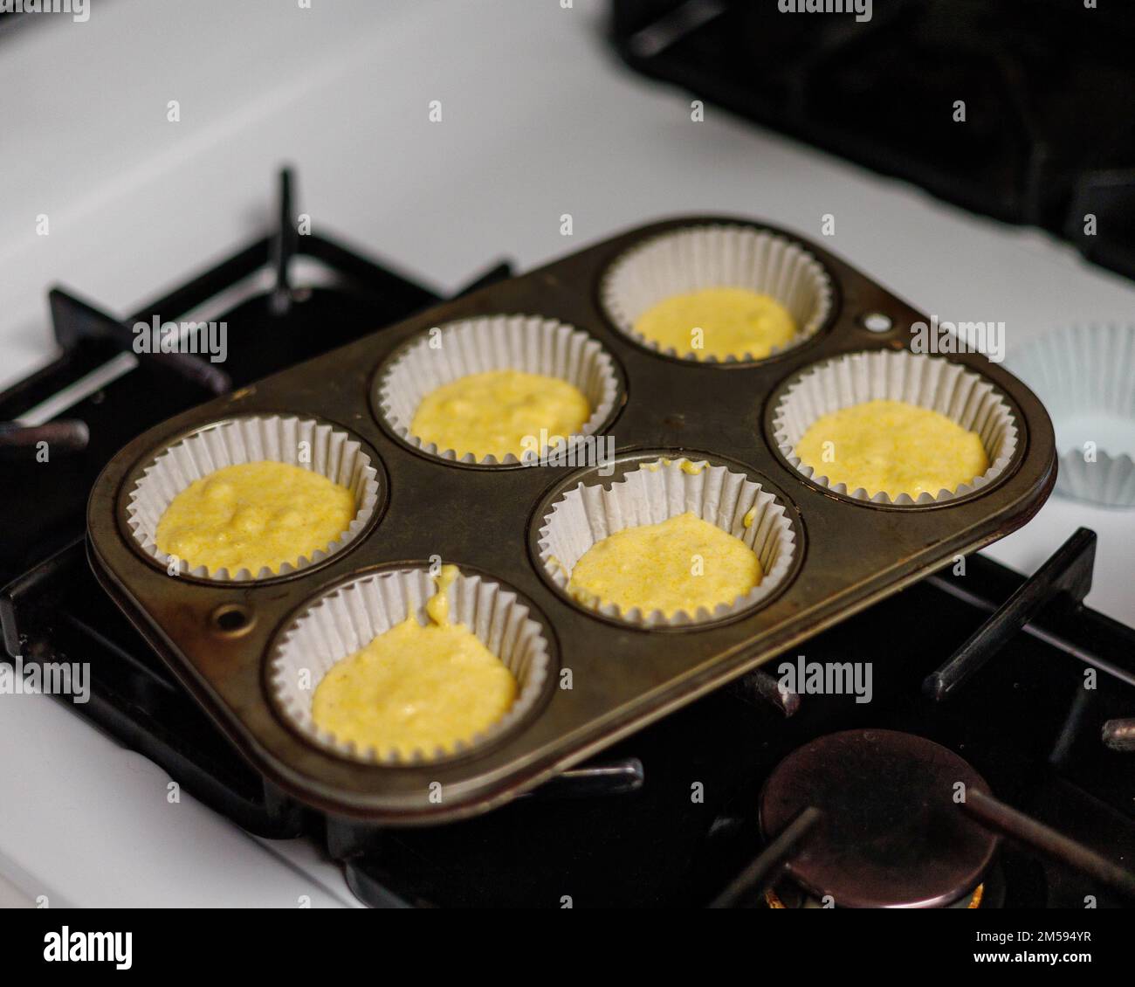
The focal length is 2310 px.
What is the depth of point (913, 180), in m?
0.791
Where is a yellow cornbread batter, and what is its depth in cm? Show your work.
Position in the image: (416, 686)
Opposite edges: (313, 718), (499, 659)
Span in pixels = sqrt((499 - 313)^2 + (718 - 659)^2) = 195 px
Actual span: about 5.0 cm
Depth = focal length * actual span / span in pixels = 2310 * 5.0 / 195 = 59.2 cm
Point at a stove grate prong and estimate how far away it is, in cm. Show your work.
Position in the image: (123, 336)
Opposite edges: (48, 298), (231, 389)
Span in pixels = sqrt((231 - 48)^2 + (389 - 298)^2) = 204 px
Actual span: about 6.2 cm
Depth = focal length * actual span / span in pixels = 2310 * 6.2 / 204 = 70.2 cm
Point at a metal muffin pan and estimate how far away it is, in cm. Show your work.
Position in the image: (510, 536)
Opposite edges: (142, 631), (1048, 420)
Span in pixels = sqrt((1048 - 142)^2 + (631 - 420)^2) = 930 px
Actual span: about 24.4 cm
Depth = focal length * actual span / span in pixels = 2310 * 24.4 / 930 = 60.6 cm
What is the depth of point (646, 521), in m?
0.647
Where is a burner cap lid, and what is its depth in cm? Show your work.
Position in the image: (878, 819)
Opposite edges: (767, 780), (990, 860)
Span in pixels = sqrt((990 - 767)^2 + (860 - 780)^2) = 237 px
Actual span: about 5.8 cm
Depth = focal length * actual span / span in pixels = 2310 * 5.8 / 237 = 56.5 cm
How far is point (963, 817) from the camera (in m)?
0.568
